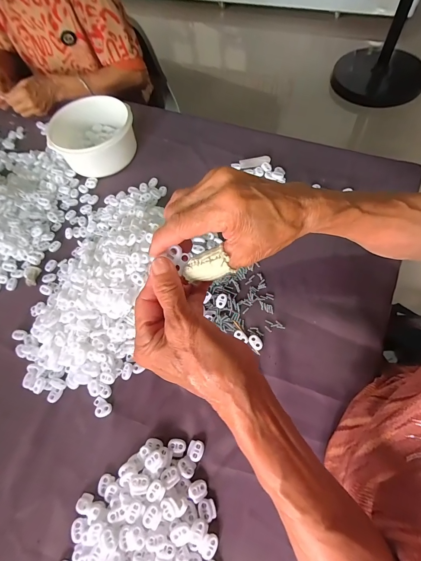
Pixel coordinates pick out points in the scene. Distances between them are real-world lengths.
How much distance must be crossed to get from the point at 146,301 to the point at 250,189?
111 mm

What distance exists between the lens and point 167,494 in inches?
13.17

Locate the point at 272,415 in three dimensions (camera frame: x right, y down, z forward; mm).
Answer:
(45, 97, 211)

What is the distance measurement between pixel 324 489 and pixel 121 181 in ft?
1.856

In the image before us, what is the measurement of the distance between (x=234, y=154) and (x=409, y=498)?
55.7 cm

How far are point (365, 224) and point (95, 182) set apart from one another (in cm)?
50.8

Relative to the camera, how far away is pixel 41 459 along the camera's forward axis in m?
0.379

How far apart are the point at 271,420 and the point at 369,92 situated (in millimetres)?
1626

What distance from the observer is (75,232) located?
1.729 ft

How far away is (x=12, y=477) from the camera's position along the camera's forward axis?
375mm

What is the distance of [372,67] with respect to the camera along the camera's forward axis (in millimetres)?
1383

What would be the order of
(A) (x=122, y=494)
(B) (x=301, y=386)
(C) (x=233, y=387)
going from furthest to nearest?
(B) (x=301, y=386), (A) (x=122, y=494), (C) (x=233, y=387)

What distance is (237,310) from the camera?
44.3cm

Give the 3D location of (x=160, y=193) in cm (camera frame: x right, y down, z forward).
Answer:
(-9.4, -16.3, 55.2)

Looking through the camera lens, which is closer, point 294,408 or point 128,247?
point 294,408

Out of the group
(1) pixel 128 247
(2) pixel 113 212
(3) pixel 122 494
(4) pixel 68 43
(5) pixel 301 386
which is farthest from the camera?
(4) pixel 68 43

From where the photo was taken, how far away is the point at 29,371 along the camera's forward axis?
412 millimetres

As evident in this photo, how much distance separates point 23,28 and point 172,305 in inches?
33.48

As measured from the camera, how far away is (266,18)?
1.717m

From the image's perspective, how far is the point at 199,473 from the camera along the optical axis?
1.153 ft

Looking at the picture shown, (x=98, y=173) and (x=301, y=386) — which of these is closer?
(x=301, y=386)

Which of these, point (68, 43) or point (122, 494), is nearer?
point (122, 494)

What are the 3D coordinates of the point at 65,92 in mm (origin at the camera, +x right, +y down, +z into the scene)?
(-326, -425, 662)
